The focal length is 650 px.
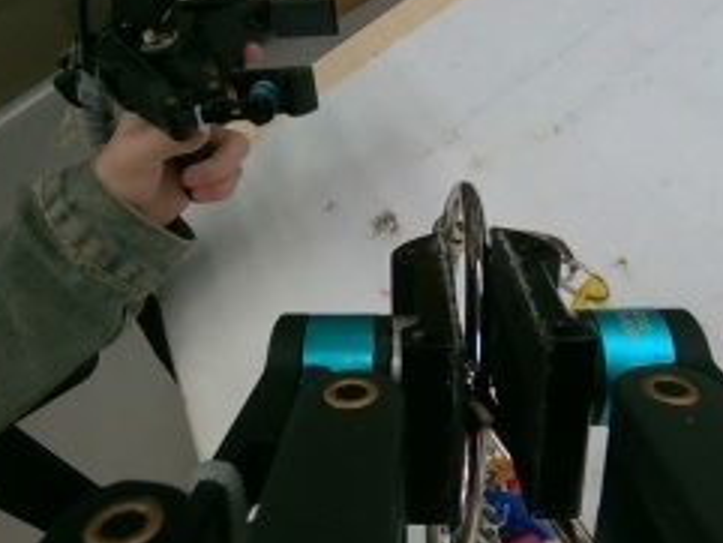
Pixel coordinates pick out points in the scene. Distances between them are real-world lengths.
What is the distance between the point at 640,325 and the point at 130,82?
322 mm

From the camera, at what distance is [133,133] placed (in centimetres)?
36.8

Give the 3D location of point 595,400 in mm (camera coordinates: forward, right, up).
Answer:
(80, 29, -16)

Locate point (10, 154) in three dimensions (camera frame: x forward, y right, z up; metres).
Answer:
(2.475, -1.291, 0.433)

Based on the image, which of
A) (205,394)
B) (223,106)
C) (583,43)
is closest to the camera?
(223,106)

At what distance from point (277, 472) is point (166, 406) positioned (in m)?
1.495

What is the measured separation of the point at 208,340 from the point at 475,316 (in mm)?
363

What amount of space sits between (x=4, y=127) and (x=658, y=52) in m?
2.773

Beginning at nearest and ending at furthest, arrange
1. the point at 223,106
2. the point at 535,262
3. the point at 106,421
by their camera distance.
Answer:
the point at 535,262 < the point at 223,106 < the point at 106,421

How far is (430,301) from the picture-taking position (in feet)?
0.295

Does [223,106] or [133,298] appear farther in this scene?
[133,298]

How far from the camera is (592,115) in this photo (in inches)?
15.97

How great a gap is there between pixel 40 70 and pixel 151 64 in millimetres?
2541

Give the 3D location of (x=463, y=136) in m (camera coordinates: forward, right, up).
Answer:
(0.447, 0.071, 0.094)

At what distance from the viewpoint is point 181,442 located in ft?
4.563

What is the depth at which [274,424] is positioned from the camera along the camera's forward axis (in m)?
0.076

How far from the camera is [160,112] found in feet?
1.084

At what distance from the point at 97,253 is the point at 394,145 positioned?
8.38 inches

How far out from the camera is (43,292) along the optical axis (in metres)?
0.403

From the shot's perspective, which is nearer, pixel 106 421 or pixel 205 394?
pixel 205 394

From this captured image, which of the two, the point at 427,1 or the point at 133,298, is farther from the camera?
the point at 427,1

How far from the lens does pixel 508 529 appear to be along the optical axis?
0.267 m

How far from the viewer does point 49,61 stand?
2532 mm
